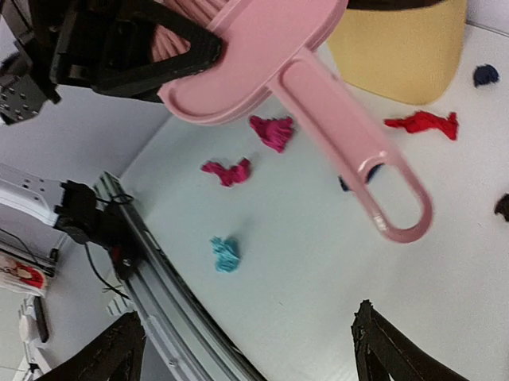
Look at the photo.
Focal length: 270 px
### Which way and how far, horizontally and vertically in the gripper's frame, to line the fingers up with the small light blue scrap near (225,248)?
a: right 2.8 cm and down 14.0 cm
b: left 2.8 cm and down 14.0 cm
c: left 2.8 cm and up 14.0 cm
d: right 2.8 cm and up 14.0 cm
b

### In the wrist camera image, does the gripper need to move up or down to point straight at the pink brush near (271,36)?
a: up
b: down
a

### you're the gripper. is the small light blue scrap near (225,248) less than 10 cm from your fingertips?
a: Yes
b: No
b

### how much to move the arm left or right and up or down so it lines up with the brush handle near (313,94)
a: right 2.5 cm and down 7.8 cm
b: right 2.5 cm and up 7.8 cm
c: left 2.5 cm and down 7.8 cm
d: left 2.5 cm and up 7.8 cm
b

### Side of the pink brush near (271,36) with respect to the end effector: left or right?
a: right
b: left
a

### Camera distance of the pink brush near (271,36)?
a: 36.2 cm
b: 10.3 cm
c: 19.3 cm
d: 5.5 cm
b

